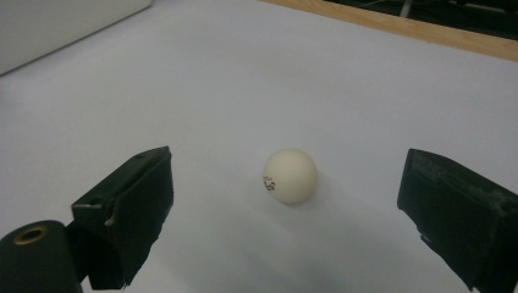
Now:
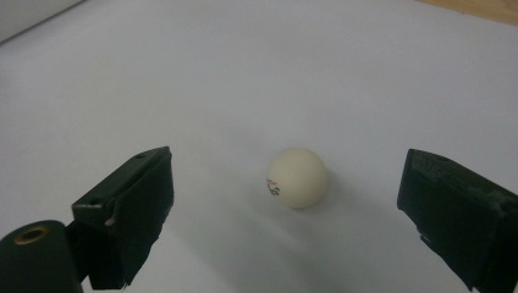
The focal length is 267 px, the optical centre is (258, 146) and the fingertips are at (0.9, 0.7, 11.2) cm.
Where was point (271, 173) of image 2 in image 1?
[268, 171]
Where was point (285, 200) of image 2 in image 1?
[279, 196]
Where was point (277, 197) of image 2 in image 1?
[273, 192]
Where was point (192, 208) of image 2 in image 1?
[191, 205]
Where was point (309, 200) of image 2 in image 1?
[302, 195]
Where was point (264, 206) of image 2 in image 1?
[259, 203]
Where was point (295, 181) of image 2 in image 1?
[290, 177]
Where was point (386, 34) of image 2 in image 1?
[366, 60]
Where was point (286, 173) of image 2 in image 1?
[282, 170]
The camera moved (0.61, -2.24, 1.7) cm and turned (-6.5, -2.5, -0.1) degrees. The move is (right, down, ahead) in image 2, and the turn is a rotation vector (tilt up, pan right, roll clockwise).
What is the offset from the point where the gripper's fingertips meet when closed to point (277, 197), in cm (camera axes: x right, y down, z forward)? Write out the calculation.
In image 1: (273, 192)
Lens distortion: small
Corrected for the turn = (273, 192) rotated by (6.5, 2.5, 0.1) degrees = (284, 161)
Shift in y = 161 − 197 = -36 px
Pixels from centre = 161 − 146 = 15 px
Depth = (focal length × move down − pixels from centre × move ahead) ÷ shift = (267 × (-2.24) − 15 × 1.7) ÷ (-36) = (-598.08 − 25.5) ÷ (-36) = -623.58 ÷ (-36) = 17.3 cm
Right of the camera = (x − centre x) × depth ÷ focal length = (277 − 258) × 17.3 ÷ 267 = 1.2 cm
Down from the camera = (y − centre y) × depth ÷ focal length = (197 − 146) × 17.3 ÷ 267 = 3.3 cm
From the fingertips = (right, down, depth) − fingertips = (1.2, 3.3, 17.3) − (0.9, 0.7, 11.2) = (0.3, 2.6, 6.1) cm
Is that point where the fingertips would close? no
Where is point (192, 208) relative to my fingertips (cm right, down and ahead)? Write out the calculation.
In image 1: (191, 205)
Lens distortion: small
Corrected for the turn = (191, 205) rotated by (6.5, 2.5, 0.1) degrees = (204, 173)
Shift in y = 173 − 208 = -35 px
Pixels from centre = 173 − 146 = 27 px
Depth = (focal length × move down − pixels from centre × move ahead) ÷ shift = (267 × (-2.24) − 27 × 1.7) ÷ (-35) = (-598.08 − 45.9) ÷ (-35) = -643.98 ÷ (-35) = 18.4 cm
Right of the camera = (x − centre x) × depth ÷ focal length = (192 − 258) × 18.4 ÷ 267 = -4.5 cm
Down from the camera = (y − centre y) × depth ÷ focal length = (208 − 146) × 18.4 ÷ 267 = 4.3 cm
From the fingertips = (right, down, depth) − fingertips = (-4.5, 4.3, 18.4) − (0.9, 0.7, 11.2) = (-5.4, 3.6, 7.2) cm
Is that point where the fingertips would close? no
